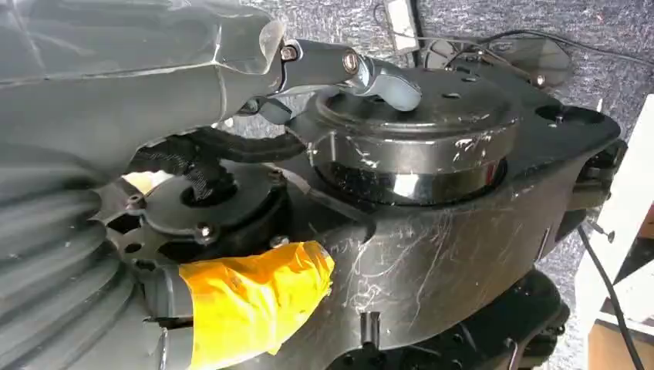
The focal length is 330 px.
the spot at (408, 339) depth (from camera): 18 cm
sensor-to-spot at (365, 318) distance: 17 cm
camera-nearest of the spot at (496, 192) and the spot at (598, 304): the spot at (496, 192)
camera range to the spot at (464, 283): 18 cm
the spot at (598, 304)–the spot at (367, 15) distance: 60 cm
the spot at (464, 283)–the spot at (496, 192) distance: 5 cm
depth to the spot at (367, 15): 60 cm
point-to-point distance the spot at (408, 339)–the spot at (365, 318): 3 cm
